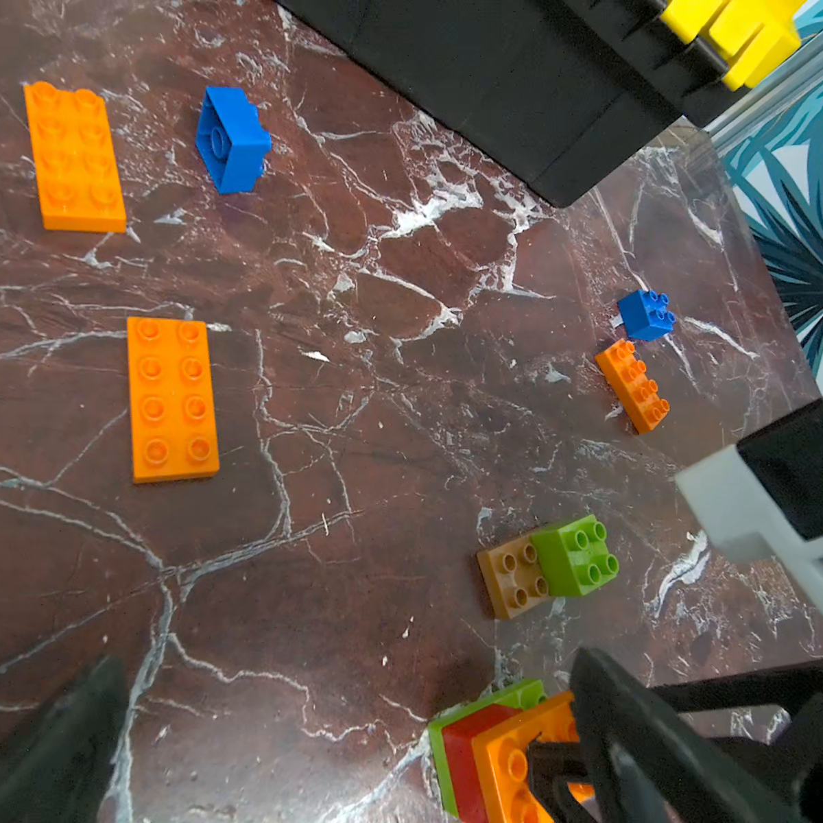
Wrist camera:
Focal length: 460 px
Input: Given that the small blue brick @ <645, 314> won't move, must the tipped blue brick @ <232, 138> go left or right to reach it?
Output: Right.
Input: Does moving the small blue brick @ <645, 314> to where the tipped blue brick @ <232, 138> is mean moving it farther from the camera or closer to the camera?
Output: Closer.
Input: Which way in the image, up or down, should the robot move the tipped blue brick @ <232, 138> to put it at the small blue brick @ <645, 314>?
Output: Down.
